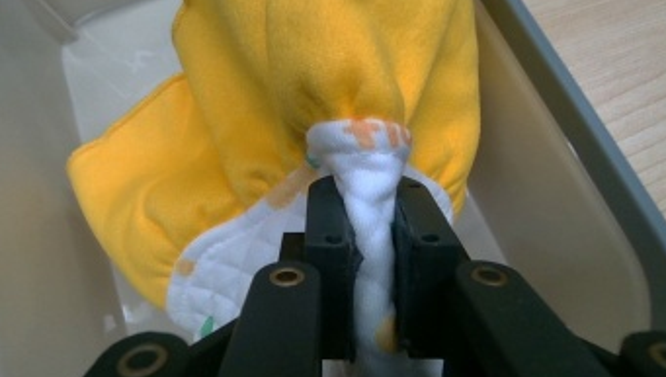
Question: Okay, how far behind the white quilted underside at pixel (366,190) does point (647,202) sit? (Unit: m)
Answer: 0.034

Question: Okay, how far behind point (418,215) does point (506,40) sit? (Unit: m)
Answer: 0.060

Question: Okay, how far behind point (518,6) does point (641,116) sit? (Unit: m)
Answer: 0.085

Question: Okay, how far behind the grey plastic basket at pixel (581,194) does point (40,47) sit? (Unit: m)
Answer: 0.078

Question: What distance separates the white quilted underside at pixel (366,190) from the grey plastic basket at pixel (581,194)? (Unit: m)
Answer: 0.088

Question: Find the distance between point (418,215) and point (506,40). (Unit: m)
Answer: 0.092

Question: Find the distance between point (40,47) and point (641,116). (Unit: m)
Answer: 0.315

Question: Tell me how far into the scene point (317,303) sits, measured from the camera. (Unit: m)
Answer: 0.065

